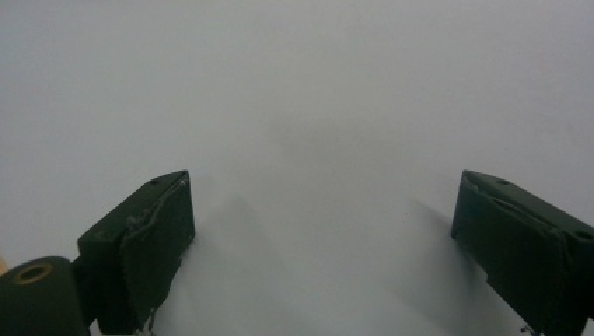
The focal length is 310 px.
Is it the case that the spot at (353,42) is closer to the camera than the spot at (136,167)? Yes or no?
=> no
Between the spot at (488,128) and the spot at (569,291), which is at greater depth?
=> spot at (488,128)
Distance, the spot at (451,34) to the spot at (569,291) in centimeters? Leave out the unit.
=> 15.8
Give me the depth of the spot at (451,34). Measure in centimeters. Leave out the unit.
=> 17.3
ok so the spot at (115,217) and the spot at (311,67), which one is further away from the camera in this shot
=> spot at (311,67)
